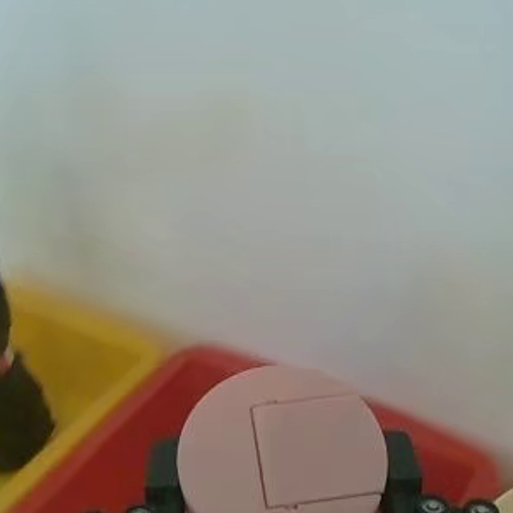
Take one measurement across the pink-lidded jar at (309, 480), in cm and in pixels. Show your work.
Physical span ≈ 4.7 cm
Edges: (181, 488), (386, 476)
Span in pixels = sqrt((386 - 181)^2 + (488 - 476)^2) = 205 px
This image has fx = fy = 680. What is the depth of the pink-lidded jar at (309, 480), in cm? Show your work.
Distance = focal length * physical span / span in pixels = 680 * 4.7 / 205 = 15.6 cm
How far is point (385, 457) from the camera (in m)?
0.158
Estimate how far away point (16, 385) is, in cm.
33.5
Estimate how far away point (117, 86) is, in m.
0.333
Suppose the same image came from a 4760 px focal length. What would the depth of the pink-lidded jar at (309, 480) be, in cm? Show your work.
Distance = focal length * physical span / span in pixels = 4760 * 4.7 / 205 = 109.1 cm
